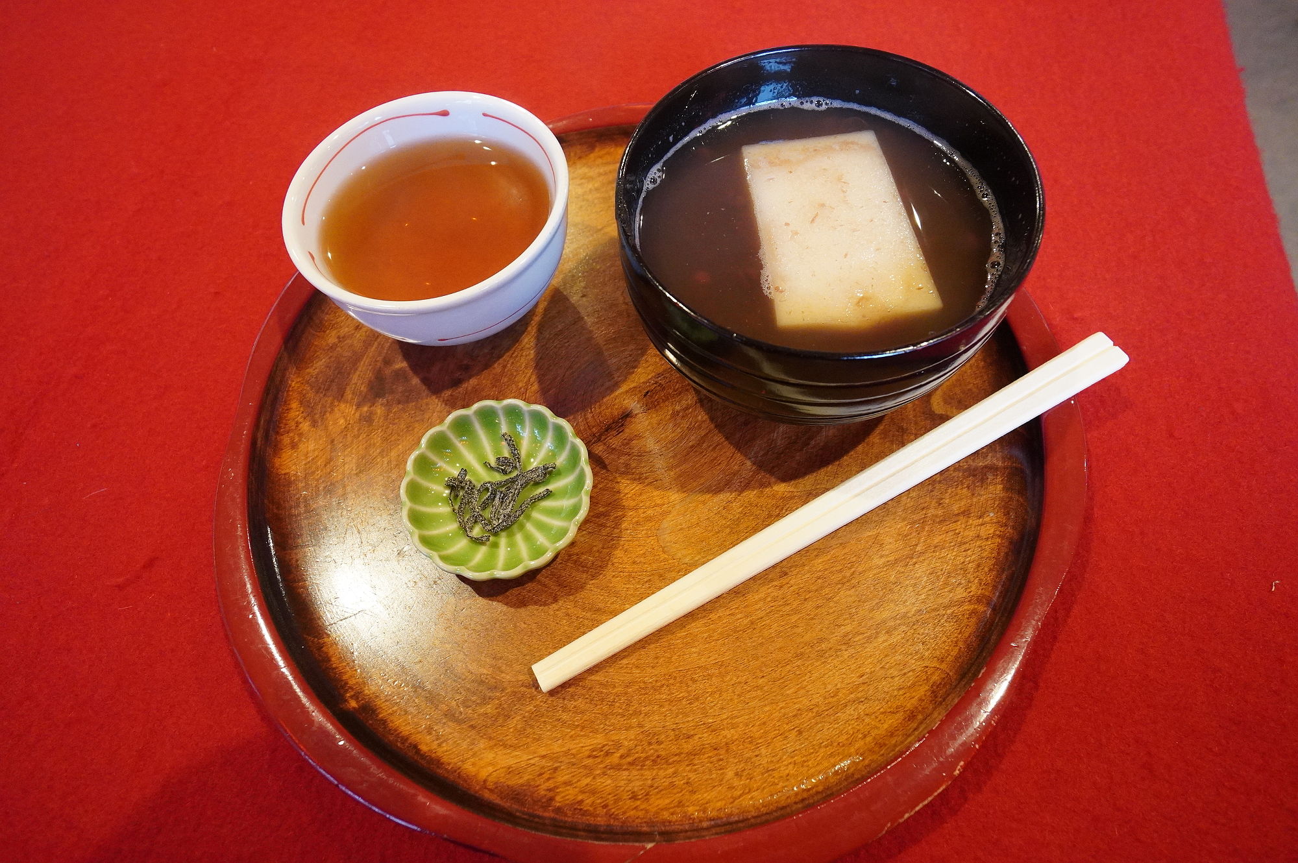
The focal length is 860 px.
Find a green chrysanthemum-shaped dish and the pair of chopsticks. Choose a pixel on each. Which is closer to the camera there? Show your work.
Green chrysanthemum-shaped dish: at (471, 455), depth: about 28.0 cm
Pair of chopsticks: at (844, 503), depth: about 25.4 cm
Depths: 25.4 < 28.0
Answer: pair of chopsticks
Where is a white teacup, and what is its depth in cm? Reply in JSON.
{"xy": [411, 130], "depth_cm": 28.8}
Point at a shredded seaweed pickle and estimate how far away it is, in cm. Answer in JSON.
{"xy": [496, 493], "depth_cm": 27.0}
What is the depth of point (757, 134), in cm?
27.8
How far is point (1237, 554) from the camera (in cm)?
29.2
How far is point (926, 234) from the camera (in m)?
0.26
